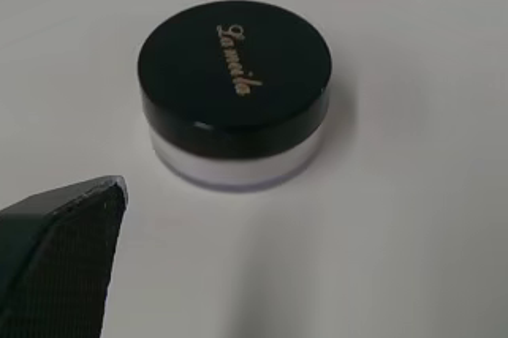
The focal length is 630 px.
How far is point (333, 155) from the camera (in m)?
0.19
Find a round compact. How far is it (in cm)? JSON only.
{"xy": [235, 75], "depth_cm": 17.0}
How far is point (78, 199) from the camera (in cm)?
8.3
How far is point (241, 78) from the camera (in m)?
0.17
